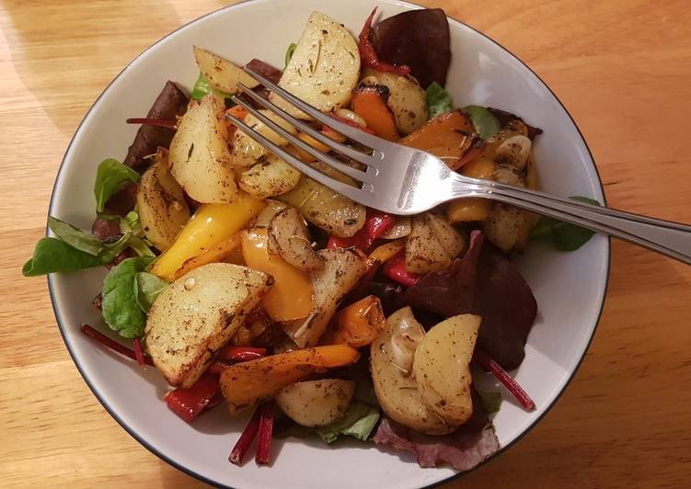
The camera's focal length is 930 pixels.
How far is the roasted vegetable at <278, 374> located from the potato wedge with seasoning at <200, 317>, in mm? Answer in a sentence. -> A straight line from the roasted vegetable at <278, 374> to the potato wedge with seasoning at <200, 317> would be 37 mm long.
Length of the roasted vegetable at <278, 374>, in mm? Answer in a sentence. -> The maximum extent of the roasted vegetable at <278, 374> is roughly 53 mm.
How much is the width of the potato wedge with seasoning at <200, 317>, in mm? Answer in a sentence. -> The physical width of the potato wedge with seasoning at <200, 317> comes out to 31 mm.
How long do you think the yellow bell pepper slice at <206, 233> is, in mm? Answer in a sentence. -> The longest side of the yellow bell pepper slice at <206, 233> is approximately 53 mm.
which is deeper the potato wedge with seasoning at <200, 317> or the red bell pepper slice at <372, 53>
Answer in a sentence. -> When the potato wedge with seasoning at <200, 317> and the red bell pepper slice at <372, 53> are compared by camera distance, the farther is the red bell pepper slice.
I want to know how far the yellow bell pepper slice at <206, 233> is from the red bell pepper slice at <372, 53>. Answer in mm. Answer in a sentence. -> The estimated distance from the red bell pepper slice at <372, 53> to the yellow bell pepper slice at <206, 233> is 112 mm.
